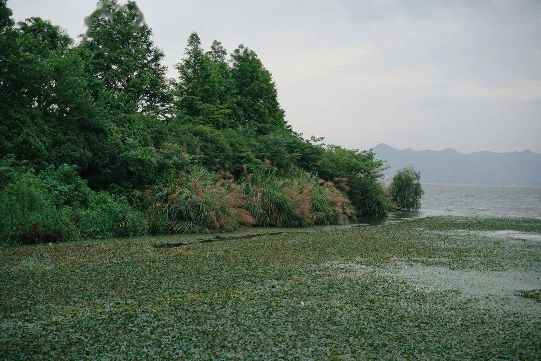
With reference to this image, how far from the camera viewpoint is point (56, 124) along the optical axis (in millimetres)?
12453

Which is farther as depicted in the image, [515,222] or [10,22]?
[515,222]

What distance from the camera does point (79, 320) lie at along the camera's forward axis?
4.37m

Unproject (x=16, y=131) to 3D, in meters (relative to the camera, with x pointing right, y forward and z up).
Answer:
(-6.64, 11.16, 1.29)

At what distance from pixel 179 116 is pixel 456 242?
1601 centimetres

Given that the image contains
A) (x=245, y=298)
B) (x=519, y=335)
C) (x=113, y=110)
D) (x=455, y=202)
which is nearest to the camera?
(x=519, y=335)

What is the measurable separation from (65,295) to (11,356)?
1834mm

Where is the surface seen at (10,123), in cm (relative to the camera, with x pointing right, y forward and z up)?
(-679, 1115, 148)

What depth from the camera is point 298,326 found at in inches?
172

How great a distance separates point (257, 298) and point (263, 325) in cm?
99

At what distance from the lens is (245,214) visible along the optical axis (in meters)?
13.4

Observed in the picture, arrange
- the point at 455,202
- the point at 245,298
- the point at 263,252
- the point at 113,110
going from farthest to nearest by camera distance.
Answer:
1. the point at 455,202
2. the point at 113,110
3. the point at 263,252
4. the point at 245,298

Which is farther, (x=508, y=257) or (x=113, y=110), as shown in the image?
(x=113, y=110)

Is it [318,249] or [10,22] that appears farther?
[10,22]

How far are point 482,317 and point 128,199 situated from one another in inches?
408

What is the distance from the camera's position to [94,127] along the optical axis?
1361 centimetres

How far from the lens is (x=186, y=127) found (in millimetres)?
17484

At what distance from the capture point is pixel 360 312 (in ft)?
16.0

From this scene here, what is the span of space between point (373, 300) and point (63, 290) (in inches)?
157

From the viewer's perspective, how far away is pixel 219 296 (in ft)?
17.7

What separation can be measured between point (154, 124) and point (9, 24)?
5.43 meters

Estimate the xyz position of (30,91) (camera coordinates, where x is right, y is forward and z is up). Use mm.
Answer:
(-6914, 12320, 2579)

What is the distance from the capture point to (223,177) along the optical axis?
16109mm
